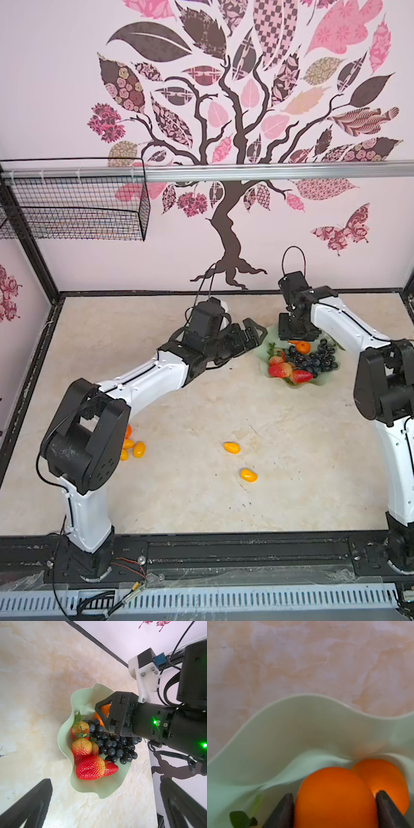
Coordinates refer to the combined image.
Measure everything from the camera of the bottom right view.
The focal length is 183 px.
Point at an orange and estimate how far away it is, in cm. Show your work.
Position in the image: (335, 814)
Endpoints: (294, 817), (377, 817)
Size in the image = 377 − 294 = 83 px
Physical size ≈ 3.6 cm
Depth = focal length × physical size ÷ size in the image = 183 × 3.6 ÷ 83 = 7.9 cm
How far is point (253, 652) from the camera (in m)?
0.14
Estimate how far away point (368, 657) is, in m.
0.14
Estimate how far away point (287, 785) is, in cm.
13.8
